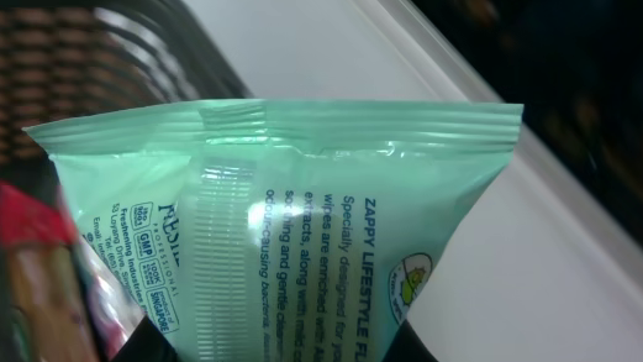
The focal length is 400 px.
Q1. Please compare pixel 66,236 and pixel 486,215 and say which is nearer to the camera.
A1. Pixel 66,236.

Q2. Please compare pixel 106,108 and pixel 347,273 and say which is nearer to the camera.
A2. Pixel 347,273.

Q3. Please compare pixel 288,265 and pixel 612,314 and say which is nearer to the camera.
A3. Pixel 288,265.

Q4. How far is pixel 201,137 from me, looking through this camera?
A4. 3.2 inches.

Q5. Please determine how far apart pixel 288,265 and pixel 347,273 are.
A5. 0.4 inches.

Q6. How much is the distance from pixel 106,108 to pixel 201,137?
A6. 15.7 inches.

